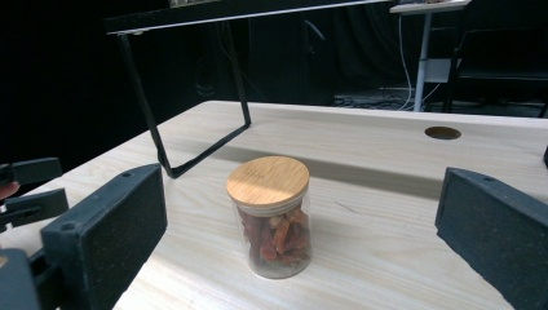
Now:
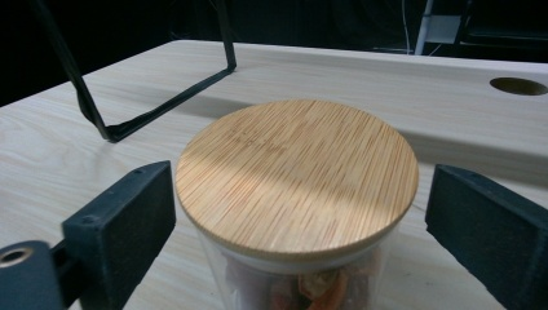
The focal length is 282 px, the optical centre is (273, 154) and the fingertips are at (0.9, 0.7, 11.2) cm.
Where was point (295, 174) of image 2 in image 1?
[266, 184]
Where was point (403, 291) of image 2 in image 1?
[332, 247]
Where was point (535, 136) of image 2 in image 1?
[436, 167]
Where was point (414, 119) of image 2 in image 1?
[364, 158]
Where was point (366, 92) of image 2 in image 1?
[338, 140]
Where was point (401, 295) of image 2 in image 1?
[331, 248]
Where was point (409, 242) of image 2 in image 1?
[341, 226]
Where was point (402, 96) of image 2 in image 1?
[362, 142]
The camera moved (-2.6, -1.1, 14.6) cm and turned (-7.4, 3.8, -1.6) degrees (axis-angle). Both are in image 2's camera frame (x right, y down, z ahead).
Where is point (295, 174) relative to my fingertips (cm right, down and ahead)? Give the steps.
Match in image 1: (266, 184)
Lens distortion: small
Corrected for the turn = (266, 184) rotated by (7.4, -3.8, 1.6) degrees = (247, 147)
Parallax in x = 247 - 295 = -48 px
Pixels from centre = 247 - 273 = -26 px
Depth = (focal length * move right - pixels from centre * move ahead) / parallax = (282 * (-2.6) - (-26) * 14.6) / (-48) = (-733.2 - (-379.6)) / (-48) = -353.6 / (-48) = 7.4 cm
Right of the camera = (x - centre x) * depth / focal length = (295 - 273) * 7.4 / 282 = 0.6 cm
Down from the camera = (y - centre y) * depth / focal length = (174 - 154) * 7.4 / 282 = 0.5 cm
Offset = (right, down, depth) - fingertips = (0.6, 0.5, 7.4) - (0.9, 0.7, 11.2) = (-0.3, -0.2, -3.8) cm
Between the fingers? maybe
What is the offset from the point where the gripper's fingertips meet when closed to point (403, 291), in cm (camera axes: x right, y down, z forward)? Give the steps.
Match in image 1: (332, 247)
Lens distortion: small
Corrected for the turn = (332, 247) rotated by (7.4, -3.8, 1.6) degrees = (309, 209)
Parallax in x = 309 - 403 = -94 px
Pixels from centre = 309 - 273 = 36 px
Depth = (focal length * move right - pixels from centre * move ahead) / parallax = (282 * (-2.6) - 36 * 14.6) / (-94) = (-733.2 - 525.6) / (-94) = -1258.8 / (-94) = 13.4 cm
Right of the camera ≈ 6.3 cm
Down from the camera ≈ 6.6 cm
Offset = (right, down, depth) - fingertips = (6.3, 6.6, 13.4) - (0.9, 0.7, 11.2) = (5.4, 5.9, 2.2) cm
Between the fingers? no
